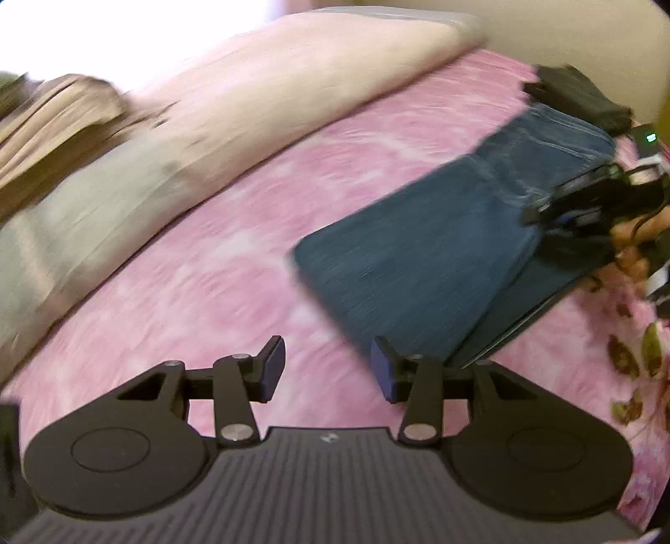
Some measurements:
For the spot at pixel <482, 341> and the spot at pixel <201, 322>, which is farther from the camera? Answer: The spot at pixel <201, 322>.
For the spot at pixel <165, 418> and the spot at pixel <476, 370>, which is farther from the camera? Answer: The spot at pixel <476, 370>.
For the spot at pixel <243, 121> and the spot at pixel <340, 324>, which is farther from the camera? Answer: The spot at pixel <243, 121>.
